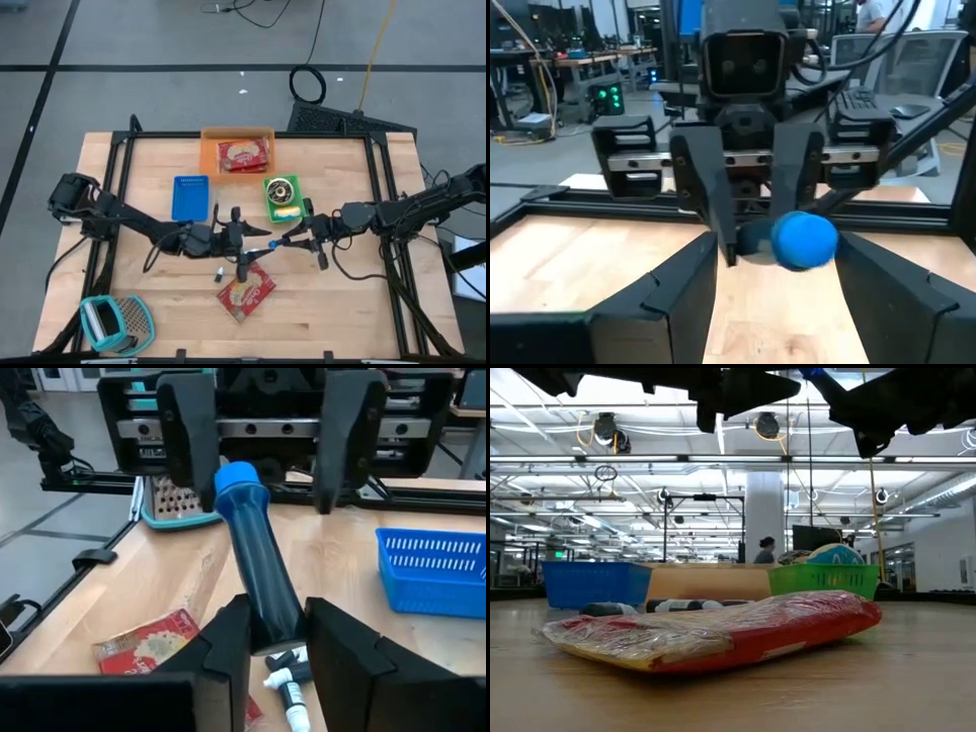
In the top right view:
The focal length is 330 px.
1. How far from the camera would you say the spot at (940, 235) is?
The spot at (940, 235) sits 0.49 metres from the camera.
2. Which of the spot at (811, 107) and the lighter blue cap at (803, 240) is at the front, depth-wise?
Between the spot at (811, 107) and the lighter blue cap at (803, 240), the one that comes first in depth is the lighter blue cap at (803, 240).
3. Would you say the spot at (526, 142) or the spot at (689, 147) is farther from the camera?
Between the spot at (526, 142) and the spot at (689, 147), the one lying at greater depth is the spot at (526, 142).
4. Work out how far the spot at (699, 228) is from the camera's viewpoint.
The spot at (699, 228) is at a depth of 0.53 metres.
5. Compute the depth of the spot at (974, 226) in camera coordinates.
The camera is separated from the spot at (974, 226) by 0.47 metres.
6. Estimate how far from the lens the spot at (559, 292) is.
From the viewpoint of this photo, the spot at (559, 292) is 0.41 metres away.
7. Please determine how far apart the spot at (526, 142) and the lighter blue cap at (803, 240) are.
The vector from the spot at (526, 142) to the lighter blue cap at (803, 240) has a length of 4.52 metres.
